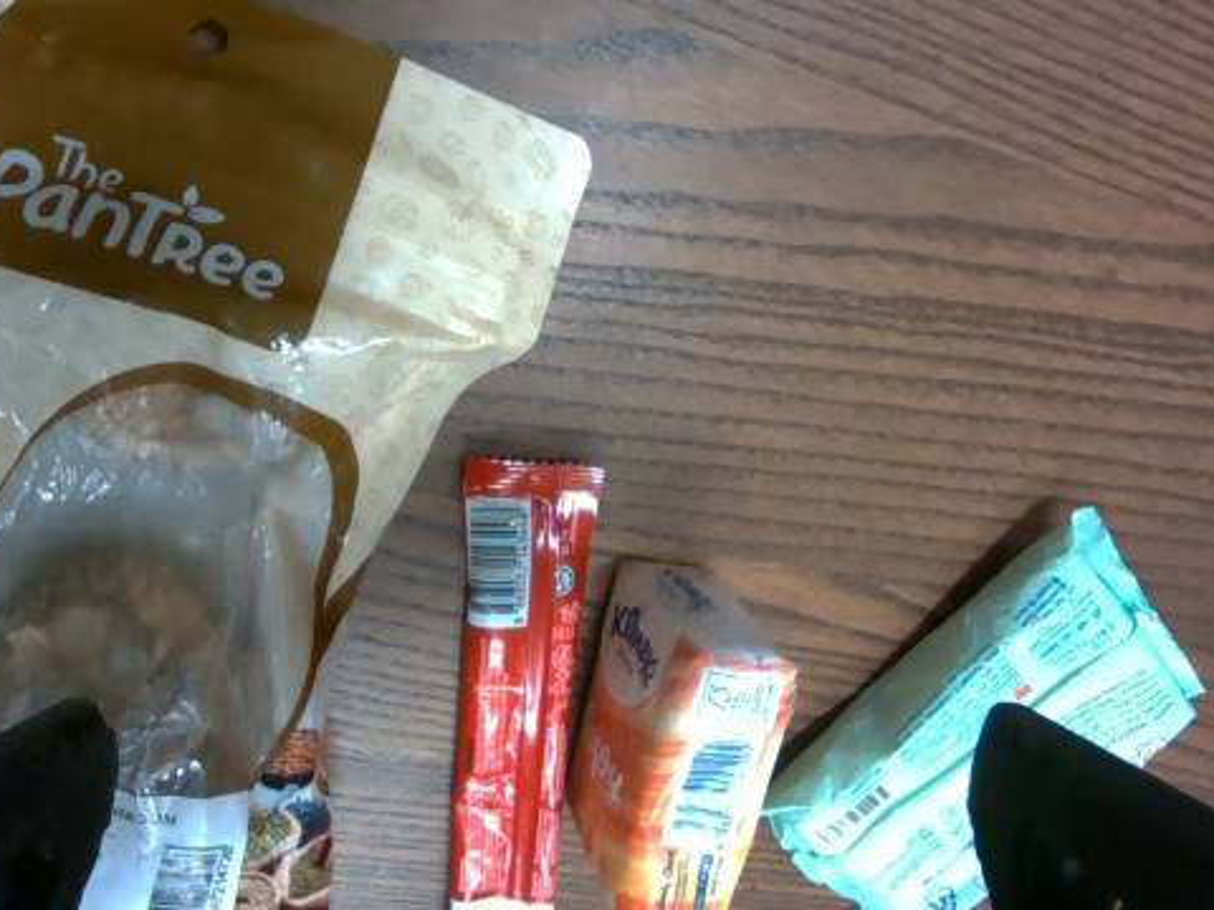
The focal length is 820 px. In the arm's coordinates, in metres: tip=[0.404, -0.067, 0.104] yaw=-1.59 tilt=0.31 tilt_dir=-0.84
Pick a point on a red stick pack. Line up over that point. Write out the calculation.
Red stick pack: at (527, 496)
Spot straight below the gripper: (425, 488)
Error right in the image ≈ 0.023 m
Error up in the image ≈ -0.002 m
Image right, in the arm's axes = (cos(yaw), sin(yaw)) = (cos(-1.59), sin(-1.59)) = (-0.019, -1.000)
Image up, in the arm's axes = (-sin(yaw), cos(yaw)) = (1.000, -0.019)
Move = error right × image right + error up × image up = 0.023 × (-0.019, -1.000) + (-0.002) × (1.000, -0.019) = (-0.002, -0.023) m
Target = tip + move = (0.404, -0.067) + (-0.002, -0.023) = (0.402, -0.090) m
Length of the move = √((-0.002)² + (-0.023)²) = 0.023 m
Lined up already (within 0.02 m)? 0.023 ≥ 0.02, so no
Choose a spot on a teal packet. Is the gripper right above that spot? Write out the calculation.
Teal packet: at (1055, 643)
Spot straight below the gripper: (425, 488)
Error right in the image ≈ 0.169 m
Error up in the image ≈ -0.047 m
Image right, in the arm's axes = (cos(yaw), sin(yaw)) = (cos(-1.59), sin(-1.59)) = (-0.019, -1.000)
Image up, in the arm's axes = (-sin(yaw), cos(yaw)) = (1.000, -0.019)
Move = error right × image right + error up × image up = 0.169 × (-0.019, -1.000) + (-0.047) × (1.000, -0.019) = (-0.050, -0.168) m
Target = tip + move = (0.404, -0.067) + (-0.050, -0.168) = (0.354, -0.235) m
Length of the move = √((-0.050)² + (-0.168)²) = 0.175 m
Lined up (within 0.02 m)? 0.175 ≥ 0.02, so no
